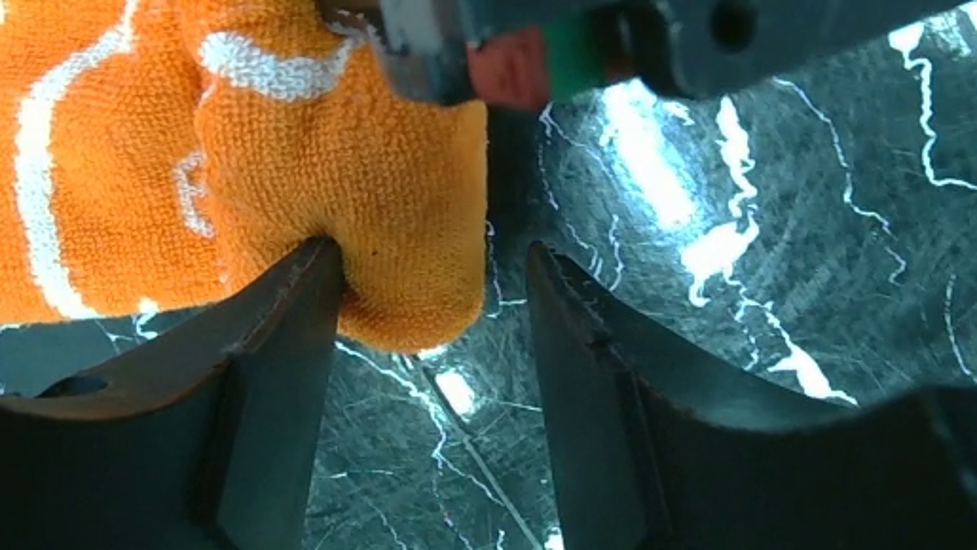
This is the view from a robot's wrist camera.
> How deep is the orange cloth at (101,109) relative to the fingertips, in the gripper's pointing direction?
1.9 cm
> teleop check: sideways distance from claw to the orange cloth?
6.4 cm left
